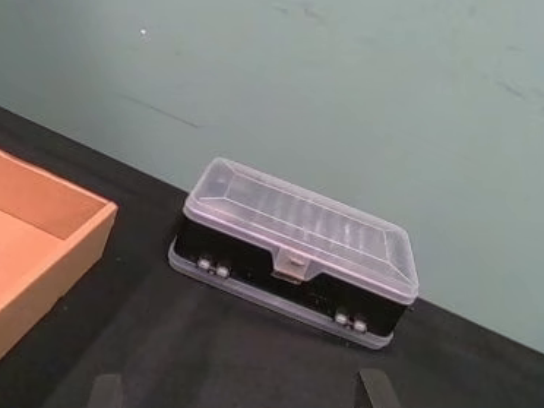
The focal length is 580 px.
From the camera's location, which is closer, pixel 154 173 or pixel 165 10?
pixel 165 10

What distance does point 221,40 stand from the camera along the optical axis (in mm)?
689

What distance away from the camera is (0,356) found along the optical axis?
256 millimetres

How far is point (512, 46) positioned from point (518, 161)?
0.412 ft

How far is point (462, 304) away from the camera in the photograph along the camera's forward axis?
75.1 centimetres

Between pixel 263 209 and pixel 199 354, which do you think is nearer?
pixel 199 354

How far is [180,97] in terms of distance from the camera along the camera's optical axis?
72.9 centimetres

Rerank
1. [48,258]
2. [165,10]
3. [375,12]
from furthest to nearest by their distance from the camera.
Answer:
1. [165,10]
2. [375,12]
3. [48,258]

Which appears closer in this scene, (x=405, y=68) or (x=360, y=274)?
(x=360, y=274)

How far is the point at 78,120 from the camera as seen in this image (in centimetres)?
77.5

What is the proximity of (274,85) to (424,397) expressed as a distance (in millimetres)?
429

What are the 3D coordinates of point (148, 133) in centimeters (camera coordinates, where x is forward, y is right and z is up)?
(75.8, -16.6, 9.4)

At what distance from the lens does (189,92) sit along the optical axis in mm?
723

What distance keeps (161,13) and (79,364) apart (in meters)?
0.52

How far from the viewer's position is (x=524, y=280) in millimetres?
720

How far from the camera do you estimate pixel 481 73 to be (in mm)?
641

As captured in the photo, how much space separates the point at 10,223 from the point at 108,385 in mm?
232

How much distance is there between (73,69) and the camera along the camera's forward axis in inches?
29.41

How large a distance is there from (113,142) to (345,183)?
317 mm

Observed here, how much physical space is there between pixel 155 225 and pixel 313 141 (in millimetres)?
341

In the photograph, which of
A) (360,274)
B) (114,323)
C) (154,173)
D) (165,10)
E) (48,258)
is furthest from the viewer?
(154,173)

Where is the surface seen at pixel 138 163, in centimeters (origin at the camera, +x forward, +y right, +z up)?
(77.8, -18.5, 5.6)

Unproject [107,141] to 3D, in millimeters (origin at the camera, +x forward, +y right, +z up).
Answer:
(778, -228, 87)
